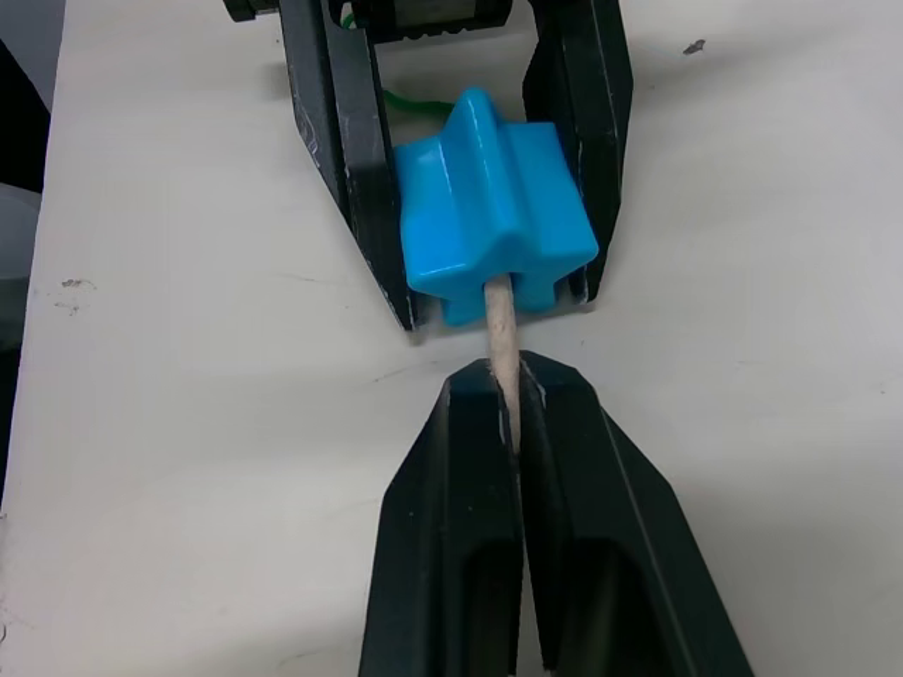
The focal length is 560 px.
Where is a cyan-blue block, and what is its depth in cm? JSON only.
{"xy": [490, 198], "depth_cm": 9.3}
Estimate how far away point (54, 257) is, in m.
0.13
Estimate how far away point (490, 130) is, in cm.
9.7
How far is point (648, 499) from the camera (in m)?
0.07
